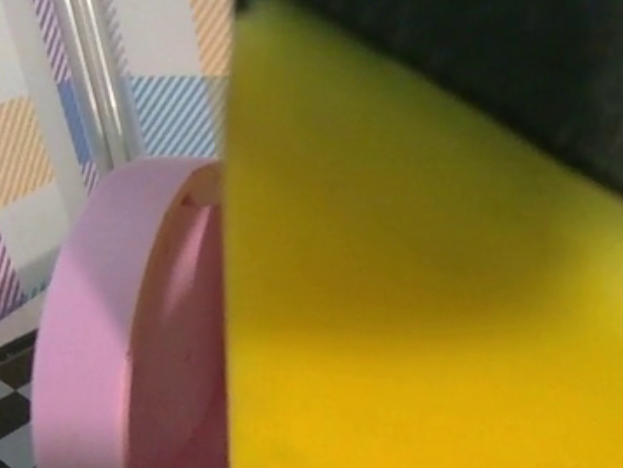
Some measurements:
From the viewpoint of this photo, the spot at pixel column 7, row 461 is 39.5 centimeters away.
The z-distance from the camera to the spot at pixel column 199, row 385 is 6.1 centimeters.
The actual distance between the spot at pixel column 7, row 461 and the spot at pixel column 496, row 144 is close to 42.9 centimeters.
The spot at pixel column 206, row 365 and the spot at pixel column 496, row 144 differ in depth, and the closer of them is the spot at pixel column 496, row 144.
Between the spot at pixel column 103, row 70 and the spot at pixel column 191, row 419, the object deeper in the scene is the spot at pixel column 103, row 70.
The picture puts the spot at pixel column 56, row 41 at a depth of 73.8 centimeters.
